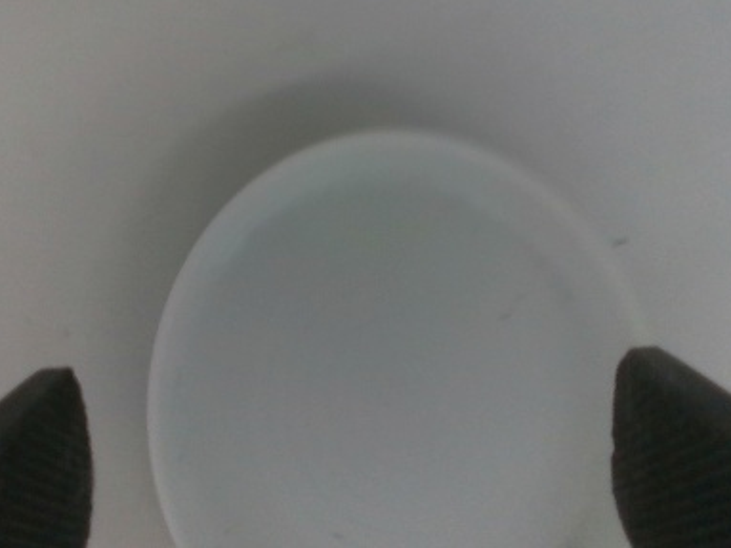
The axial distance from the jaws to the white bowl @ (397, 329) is 0.185 m.
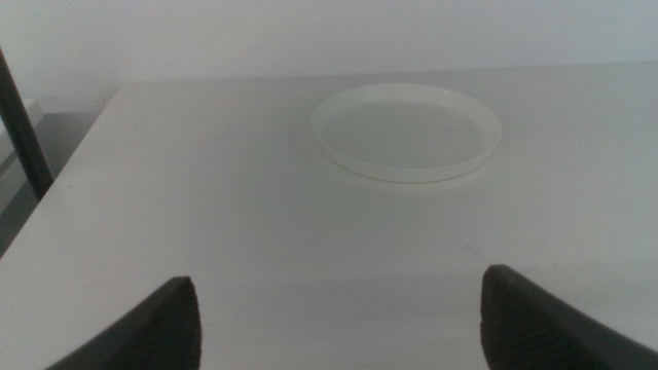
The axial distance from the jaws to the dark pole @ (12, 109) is 0.271 m.
